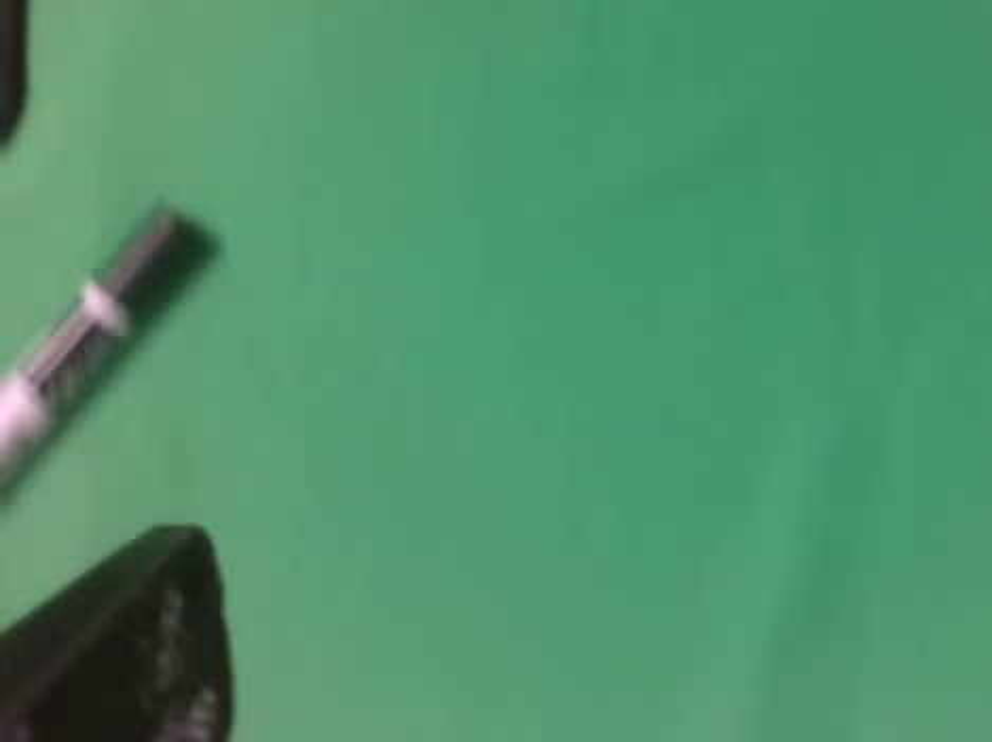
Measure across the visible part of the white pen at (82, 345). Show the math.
Actual size ~ 1.8 cm
Opposite edges: (54, 324), (104, 363)
Size in the image = sqrt((104 - 54)**2 + (363 - 324)**2) = 63 px
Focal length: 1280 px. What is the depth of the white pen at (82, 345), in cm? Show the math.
Depth = focal length * actual size / size in the image = 1280 * 1.8 / 63 = 36.6 cm
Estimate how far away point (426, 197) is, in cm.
40.7
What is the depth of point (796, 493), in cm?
39.2
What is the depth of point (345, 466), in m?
0.39
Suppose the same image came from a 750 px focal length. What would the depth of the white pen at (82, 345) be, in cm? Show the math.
Depth = focal length * actual size / size in the image = 750 * 1.8 / 63 = 21.4 cm
